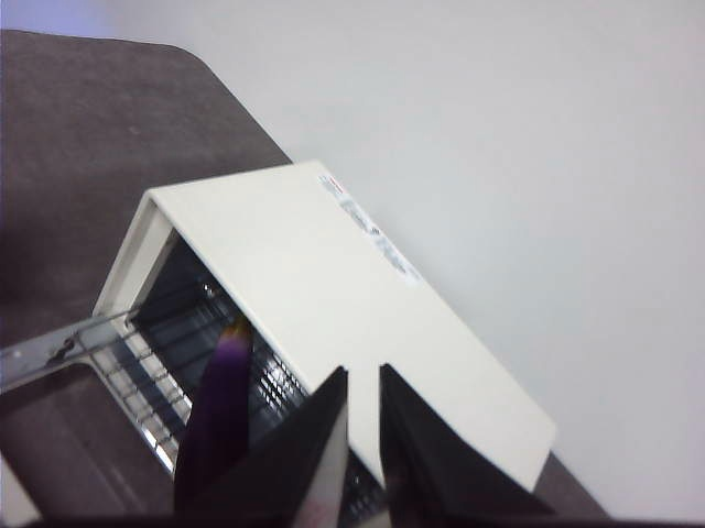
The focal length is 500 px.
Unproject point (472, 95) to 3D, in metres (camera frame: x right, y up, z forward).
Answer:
(0.147, 0.223, 0.663)

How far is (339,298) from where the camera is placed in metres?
0.403

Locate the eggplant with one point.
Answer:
(221, 413)

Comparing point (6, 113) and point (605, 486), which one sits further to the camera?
point (605, 486)

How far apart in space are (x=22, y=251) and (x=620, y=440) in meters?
0.769

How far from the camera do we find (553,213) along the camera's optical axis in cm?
64.9

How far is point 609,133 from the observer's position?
58.8 centimetres

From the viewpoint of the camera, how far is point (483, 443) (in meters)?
0.391

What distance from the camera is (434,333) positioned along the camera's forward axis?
1.469 feet

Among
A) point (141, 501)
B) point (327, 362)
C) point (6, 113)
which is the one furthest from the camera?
point (6, 113)

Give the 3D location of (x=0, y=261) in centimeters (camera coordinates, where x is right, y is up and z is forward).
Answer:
(-34.2, 0.1, 47.1)

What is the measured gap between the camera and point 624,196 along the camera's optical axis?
1.967 ft

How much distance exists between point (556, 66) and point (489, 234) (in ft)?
0.753

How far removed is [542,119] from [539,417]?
36.8 centimetres

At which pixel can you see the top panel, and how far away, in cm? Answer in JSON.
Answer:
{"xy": [321, 286], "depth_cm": 39.9}

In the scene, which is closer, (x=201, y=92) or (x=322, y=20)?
(x=322, y=20)

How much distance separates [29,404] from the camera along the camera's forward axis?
41.1cm

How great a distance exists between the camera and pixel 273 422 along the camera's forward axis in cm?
48.1

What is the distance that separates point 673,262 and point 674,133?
0.491 ft
